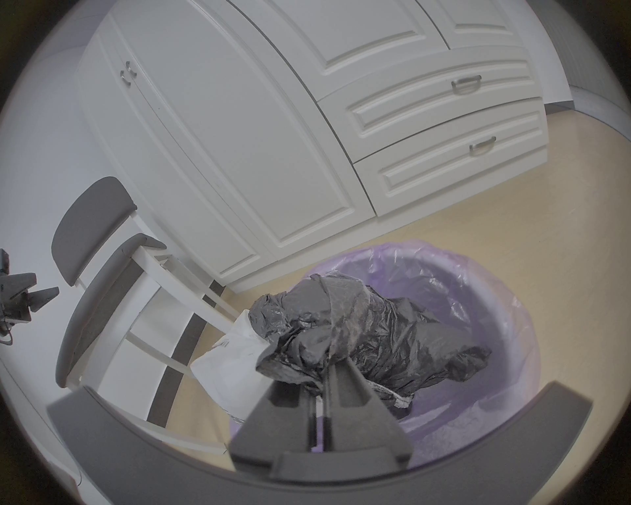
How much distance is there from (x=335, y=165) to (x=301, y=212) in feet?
0.579

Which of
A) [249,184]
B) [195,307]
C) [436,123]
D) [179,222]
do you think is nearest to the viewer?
[195,307]

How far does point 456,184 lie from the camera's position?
0.413 meters

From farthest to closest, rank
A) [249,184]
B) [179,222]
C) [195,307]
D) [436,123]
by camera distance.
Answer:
1. [179,222]
2. [249,184]
3. [436,123]
4. [195,307]

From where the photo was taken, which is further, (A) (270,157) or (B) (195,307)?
(A) (270,157)

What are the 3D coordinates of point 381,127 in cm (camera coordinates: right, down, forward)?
(16.5, -31.3, 34.9)

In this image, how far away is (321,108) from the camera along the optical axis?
33.6 centimetres

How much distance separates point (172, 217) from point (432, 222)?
968 mm

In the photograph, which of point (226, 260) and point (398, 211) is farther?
point (226, 260)

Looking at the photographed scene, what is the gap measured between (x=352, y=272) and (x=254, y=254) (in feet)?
1.820

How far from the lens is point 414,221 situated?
518 millimetres

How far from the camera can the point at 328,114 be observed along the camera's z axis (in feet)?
1.127

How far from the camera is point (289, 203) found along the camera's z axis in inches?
20.12

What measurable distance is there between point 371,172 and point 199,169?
20.78 inches

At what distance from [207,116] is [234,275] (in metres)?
0.641

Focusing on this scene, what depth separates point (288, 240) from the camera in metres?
0.605

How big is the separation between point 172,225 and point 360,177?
0.765m

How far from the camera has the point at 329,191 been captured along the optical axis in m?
0.478

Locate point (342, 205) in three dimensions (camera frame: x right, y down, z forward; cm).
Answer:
(8.3, -14.2, 50.3)

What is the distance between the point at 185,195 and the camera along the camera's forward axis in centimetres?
50.4

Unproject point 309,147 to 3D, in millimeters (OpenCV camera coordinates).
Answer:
(-15, -275, 404)

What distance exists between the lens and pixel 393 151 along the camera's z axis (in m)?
0.384
